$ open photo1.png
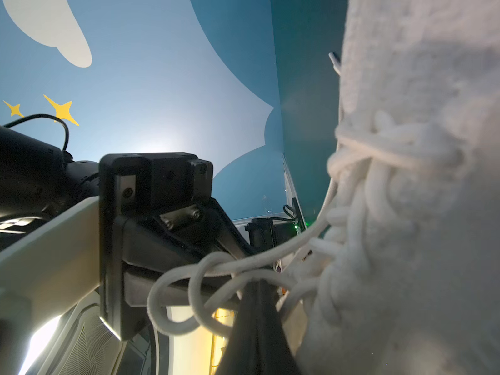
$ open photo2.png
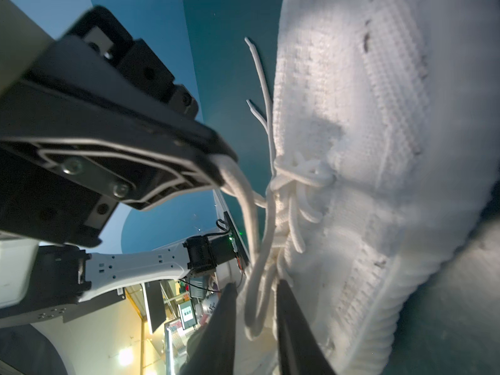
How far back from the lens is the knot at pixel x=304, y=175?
roughly 96 mm
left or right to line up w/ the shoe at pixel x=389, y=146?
right
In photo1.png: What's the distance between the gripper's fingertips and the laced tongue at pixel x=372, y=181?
roughly 70 mm
